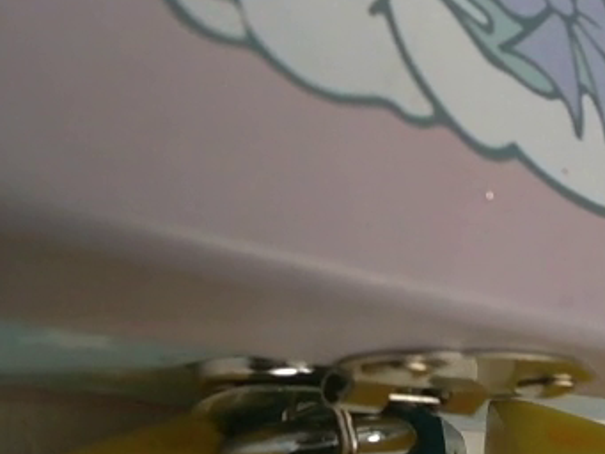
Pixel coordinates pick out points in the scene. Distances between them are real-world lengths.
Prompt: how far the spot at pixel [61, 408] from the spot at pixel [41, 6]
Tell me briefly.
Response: Just about 66mm.

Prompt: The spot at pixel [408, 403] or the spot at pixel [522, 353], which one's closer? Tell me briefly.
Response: The spot at pixel [522, 353], I think.

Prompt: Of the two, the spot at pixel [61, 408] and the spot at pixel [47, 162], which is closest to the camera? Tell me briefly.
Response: It's the spot at pixel [47, 162].

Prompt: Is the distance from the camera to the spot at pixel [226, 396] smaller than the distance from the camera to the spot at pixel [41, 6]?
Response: No.

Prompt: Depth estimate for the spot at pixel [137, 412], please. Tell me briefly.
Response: It's 101mm away.

